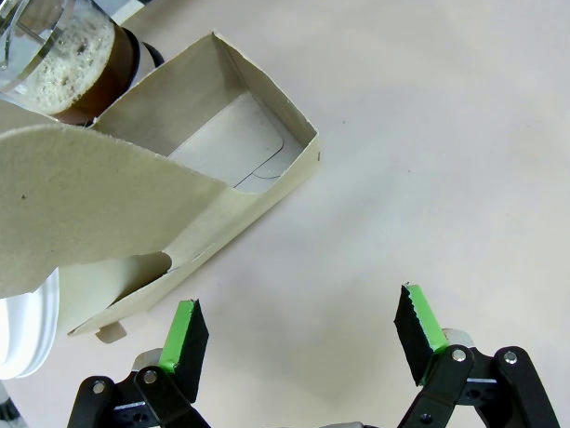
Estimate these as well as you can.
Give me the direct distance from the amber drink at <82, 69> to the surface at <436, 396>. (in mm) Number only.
238
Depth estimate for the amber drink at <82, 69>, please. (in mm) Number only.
172
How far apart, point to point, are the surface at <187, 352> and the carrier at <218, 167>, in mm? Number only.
168
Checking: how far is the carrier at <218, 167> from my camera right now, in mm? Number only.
250
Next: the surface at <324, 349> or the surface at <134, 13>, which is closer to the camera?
surface at <324, 349>
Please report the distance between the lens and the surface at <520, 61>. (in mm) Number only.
222
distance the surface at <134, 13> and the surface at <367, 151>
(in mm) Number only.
262
